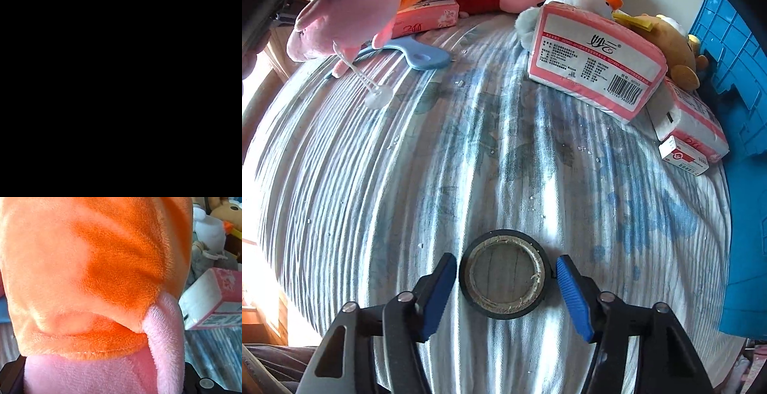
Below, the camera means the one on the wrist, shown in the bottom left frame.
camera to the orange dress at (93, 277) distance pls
7.8 cm
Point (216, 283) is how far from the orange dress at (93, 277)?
18.1 cm
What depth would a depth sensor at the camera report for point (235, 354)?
27.8 cm
